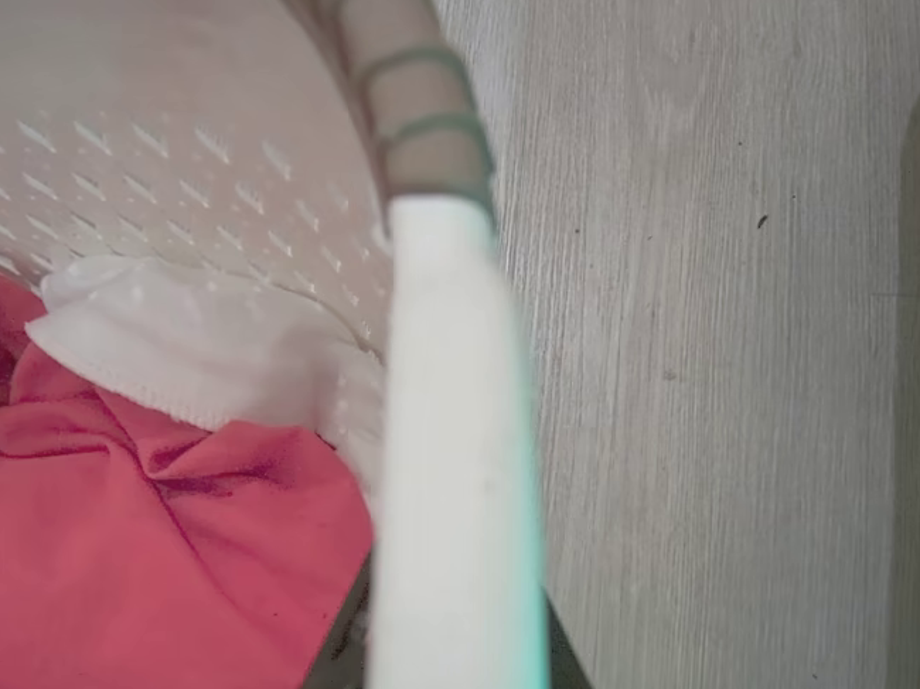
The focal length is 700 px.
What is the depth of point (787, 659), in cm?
33.1
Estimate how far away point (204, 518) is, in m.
0.172
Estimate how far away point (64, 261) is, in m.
0.187
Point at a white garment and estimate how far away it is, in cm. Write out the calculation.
Pixel: (208, 344)
Opposite edges: (193, 423), (253, 282)
Size in the image = √((253 − 193)² + (423 − 282)²) = 153 px
True size ≈ 4.0 cm
Distance = focal length × true size / size in the image = 700 × 4.0 / 153 = 18.3 cm
